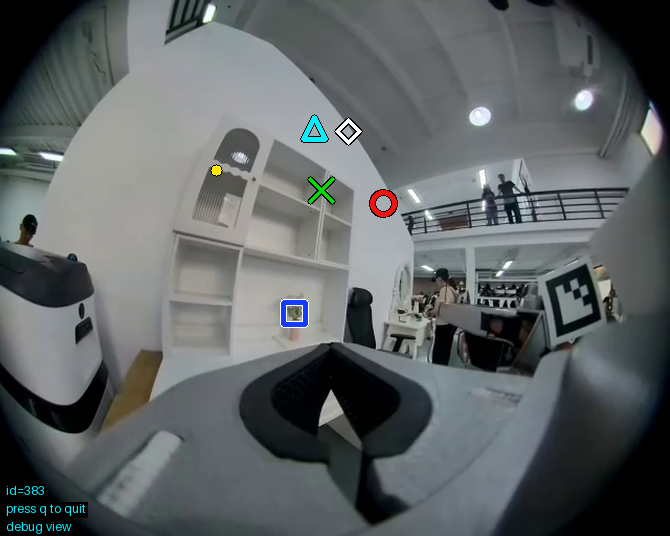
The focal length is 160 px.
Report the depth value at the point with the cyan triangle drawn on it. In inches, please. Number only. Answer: 49
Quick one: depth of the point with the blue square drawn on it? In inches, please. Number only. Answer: 37
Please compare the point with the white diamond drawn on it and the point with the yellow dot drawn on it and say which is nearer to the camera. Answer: point with the yellow dot drawn on it
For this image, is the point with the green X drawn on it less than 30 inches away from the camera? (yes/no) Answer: no
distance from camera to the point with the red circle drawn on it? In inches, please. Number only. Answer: 81
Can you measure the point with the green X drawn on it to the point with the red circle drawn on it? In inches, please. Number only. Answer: 54
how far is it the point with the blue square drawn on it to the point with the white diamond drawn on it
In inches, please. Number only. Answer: 85
